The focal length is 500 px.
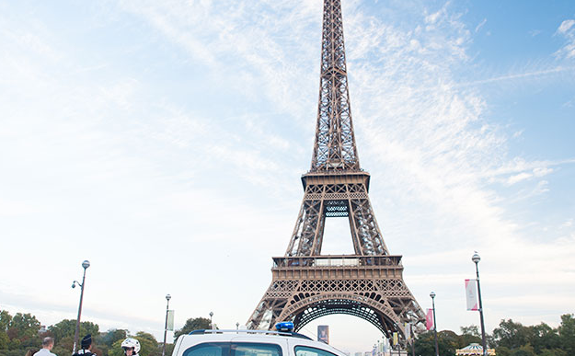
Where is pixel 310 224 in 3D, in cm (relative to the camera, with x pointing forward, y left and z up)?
(5849, -272, -555)

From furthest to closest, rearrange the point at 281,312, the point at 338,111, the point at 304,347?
the point at 338,111
the point at 281,312
the point at 304,347

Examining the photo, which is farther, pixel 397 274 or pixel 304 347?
pixel 397 274

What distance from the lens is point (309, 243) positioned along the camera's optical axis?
189ft

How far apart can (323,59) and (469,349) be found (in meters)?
42.4

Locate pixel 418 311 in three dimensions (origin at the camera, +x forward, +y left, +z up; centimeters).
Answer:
(4913, -1303, -1332)

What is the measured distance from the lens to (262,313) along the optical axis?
168ft

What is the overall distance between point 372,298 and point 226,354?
47837 mm

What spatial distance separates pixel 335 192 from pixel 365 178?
401 cm

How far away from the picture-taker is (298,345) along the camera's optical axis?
23.5 ft

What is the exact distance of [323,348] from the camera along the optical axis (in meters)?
7.21

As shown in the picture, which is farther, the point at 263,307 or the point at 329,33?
the point at 329,33

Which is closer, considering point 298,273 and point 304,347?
point 304,347

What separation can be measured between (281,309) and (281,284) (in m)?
2.62

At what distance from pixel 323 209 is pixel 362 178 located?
19.9ft

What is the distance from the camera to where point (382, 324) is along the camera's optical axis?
6037 cm

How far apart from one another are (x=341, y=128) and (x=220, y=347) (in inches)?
2308

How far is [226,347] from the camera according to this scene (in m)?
7.15

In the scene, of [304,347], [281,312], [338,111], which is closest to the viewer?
[304,347]

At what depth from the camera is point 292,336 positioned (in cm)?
742

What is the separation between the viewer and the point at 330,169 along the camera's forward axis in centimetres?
6177

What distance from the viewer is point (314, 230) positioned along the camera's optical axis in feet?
190

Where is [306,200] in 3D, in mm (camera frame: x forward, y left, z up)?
(58861, -2297, -2651)
